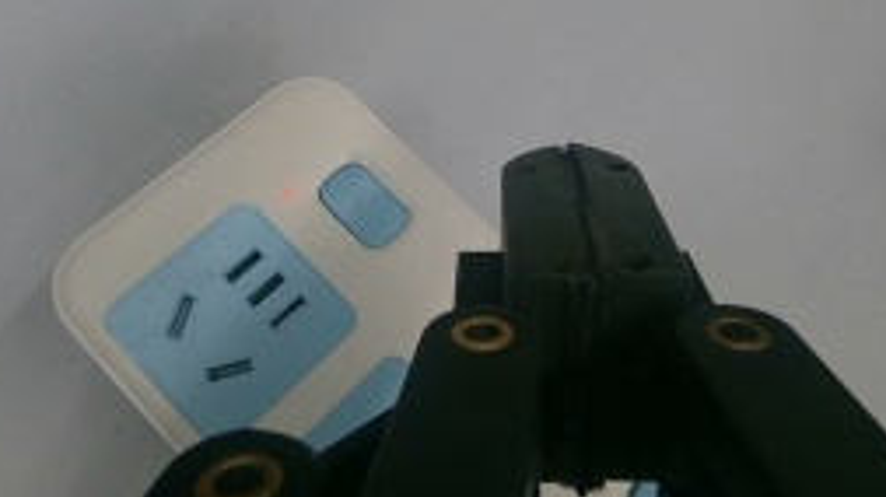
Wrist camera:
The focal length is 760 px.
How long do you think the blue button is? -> Roughly 0.018 m.
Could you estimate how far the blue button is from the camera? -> Roughly 0.154 m.
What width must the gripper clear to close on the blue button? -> Roughly 0.011 m.
